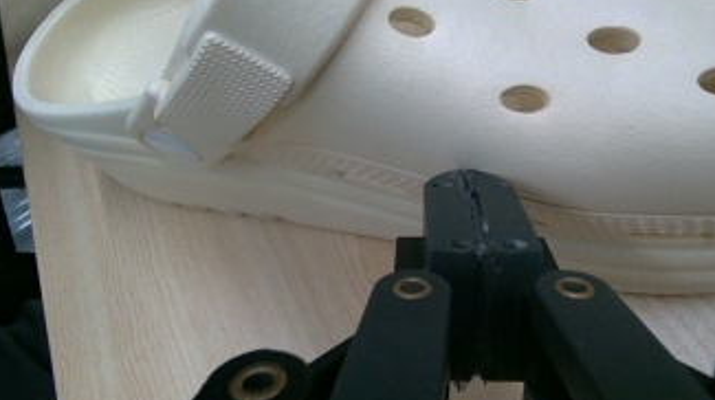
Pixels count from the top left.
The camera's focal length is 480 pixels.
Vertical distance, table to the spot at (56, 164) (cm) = 0.0
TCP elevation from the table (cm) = 4.1
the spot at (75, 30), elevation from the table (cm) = 3.6
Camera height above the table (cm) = 14.3
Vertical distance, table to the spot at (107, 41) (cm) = 2.8
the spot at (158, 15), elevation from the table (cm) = 2.5
